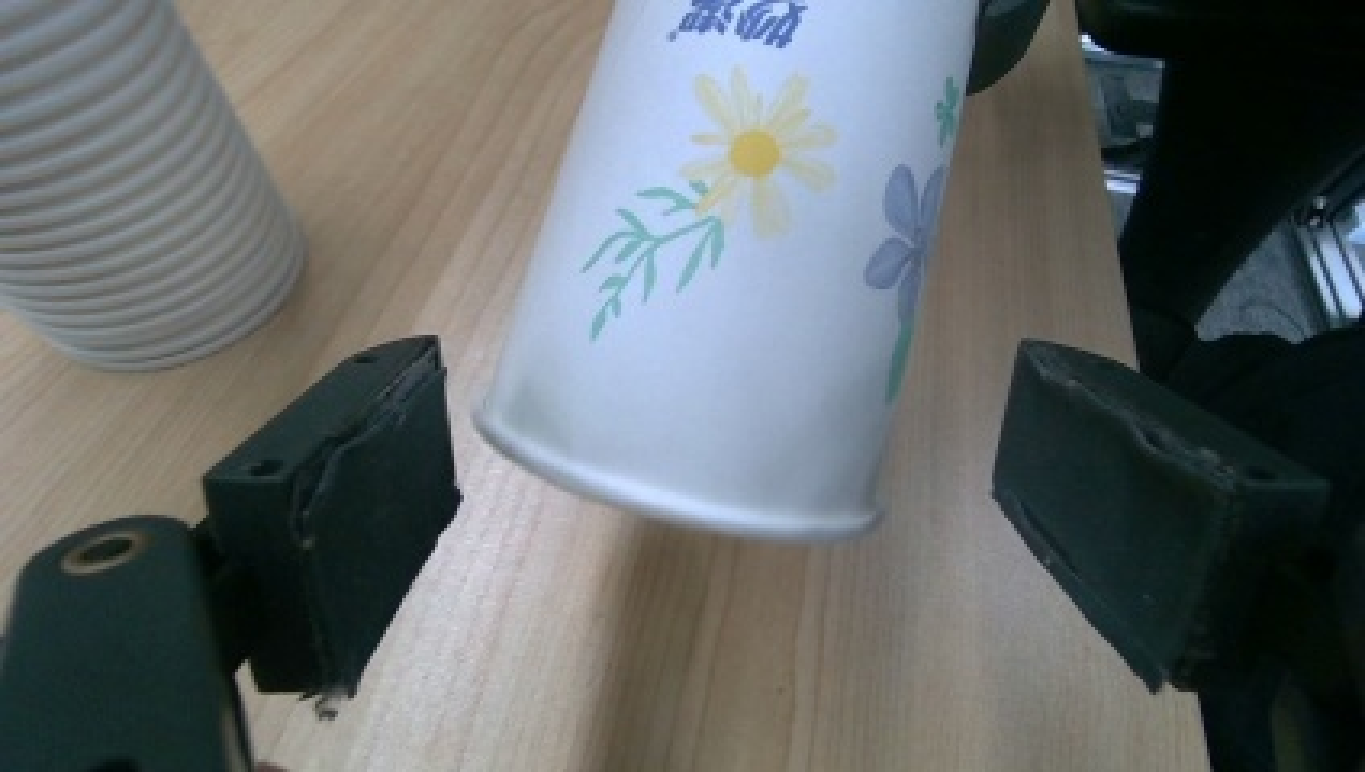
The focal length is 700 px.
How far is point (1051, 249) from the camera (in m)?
0.230
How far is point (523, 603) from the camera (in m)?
0.160
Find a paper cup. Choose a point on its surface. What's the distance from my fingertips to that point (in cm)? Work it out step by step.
Where the fingertips would meet: pixel (744, 398), depth ~ 11.2 cm
Paper cup: pixel (693, 394), depth ~ 9.6 cm
Forward = object depth - fingertip depth = 9.6 - 11.2 = -1.6 cm
Right of the fingertips ~ -0.8 cm
Down from the fingertips ~ -0.1 cm
Total distance = sqrt(forward**2 + right**2 + down**2) = sqrt((-1.6)**2 + (-0.8)**2 + (-0.1)**2) = 1.8 cm
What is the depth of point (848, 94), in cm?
9.6
